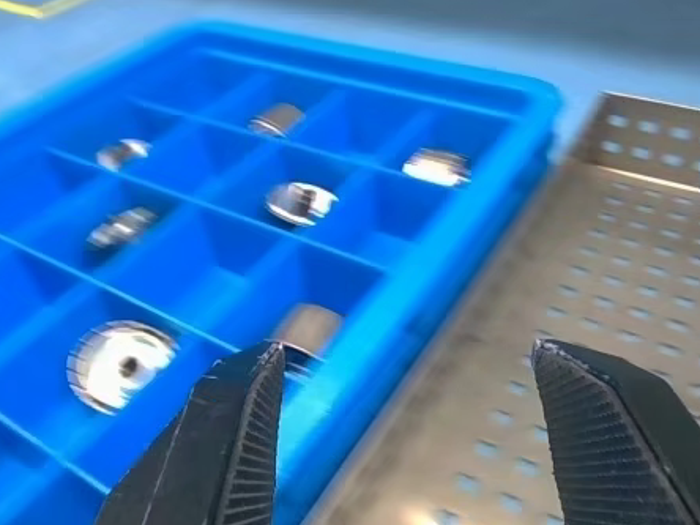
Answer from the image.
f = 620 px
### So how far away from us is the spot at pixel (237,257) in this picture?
29.4 cm.

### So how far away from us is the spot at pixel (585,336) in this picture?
26.6 cm.

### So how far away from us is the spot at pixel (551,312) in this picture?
27.5 cm.

